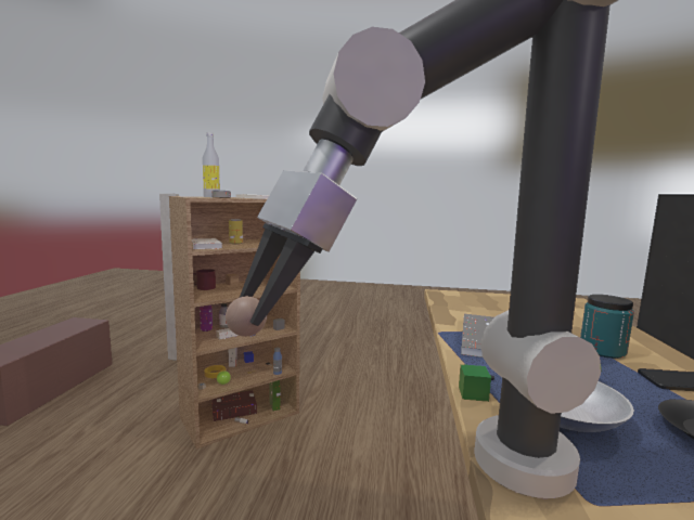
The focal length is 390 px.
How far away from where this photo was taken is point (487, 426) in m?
0.49

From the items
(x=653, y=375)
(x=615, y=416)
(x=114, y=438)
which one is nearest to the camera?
(x=615, y=416)

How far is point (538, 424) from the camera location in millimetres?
431

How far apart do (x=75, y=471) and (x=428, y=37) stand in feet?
6.88

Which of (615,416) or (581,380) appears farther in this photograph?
(615,416)

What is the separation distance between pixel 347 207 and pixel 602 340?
0.72 meters

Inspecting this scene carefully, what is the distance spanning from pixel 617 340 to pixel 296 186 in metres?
0.78

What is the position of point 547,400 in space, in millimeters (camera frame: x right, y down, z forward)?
(212, 149, 408)

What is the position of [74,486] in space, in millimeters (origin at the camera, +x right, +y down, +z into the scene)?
(-1103, 919, 1561)

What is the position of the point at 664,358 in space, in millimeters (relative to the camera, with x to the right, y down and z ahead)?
(674, 208, 819)

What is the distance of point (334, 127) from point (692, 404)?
69.3cm

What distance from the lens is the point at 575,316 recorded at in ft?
3.58

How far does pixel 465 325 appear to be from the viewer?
3.062ft

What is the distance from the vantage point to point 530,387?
1.319 ft

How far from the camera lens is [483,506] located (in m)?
0.41

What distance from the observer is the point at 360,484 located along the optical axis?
161.6 cm

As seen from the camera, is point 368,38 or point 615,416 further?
point 615,416

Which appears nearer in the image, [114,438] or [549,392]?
[549,392]

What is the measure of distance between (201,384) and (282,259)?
5.809ft

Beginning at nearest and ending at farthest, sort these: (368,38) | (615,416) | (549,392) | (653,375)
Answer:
(368,38) < (549,392) < (615,416) < (653,375)

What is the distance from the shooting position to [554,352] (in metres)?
0.40

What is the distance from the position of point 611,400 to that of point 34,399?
2614 millimetres

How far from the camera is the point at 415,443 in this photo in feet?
6.21
